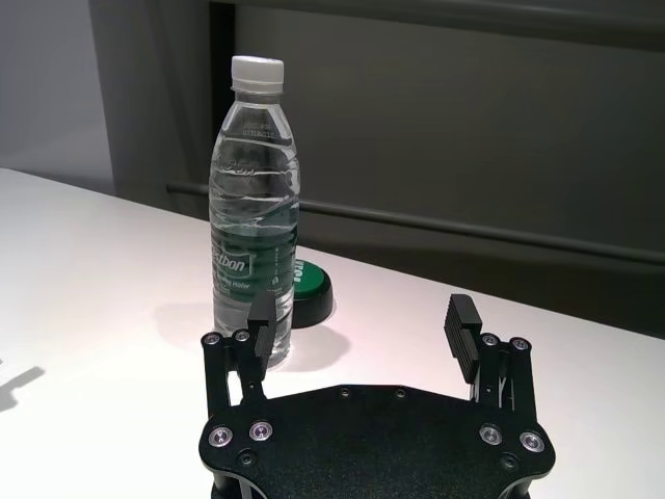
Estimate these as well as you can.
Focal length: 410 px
Q1. which is deeper the surface at <157, 154> or the bottle at pixel <256, 208>
Reply in plain English.
A1. The surface at <157, 154> is further away.

Q2. Is distance camera to the surface at <29, 375> smaller than 5 inches? Reply YES or NO.
A2. NO

Q3. How far is the surface at <179, 299> from me, looking through this camera? Reply in plain English.
A3. Depth: 15.4 inches.

Q4. Depth reading at the surface at <156, 46>? Reply in plain English.
A4. Estimated at 25.8 inches.

Q5. Distance of the bottle at pixel <256, 208> relative to the surface at <29, 375>? Reply in plain English.
A5. ~8.3 inches

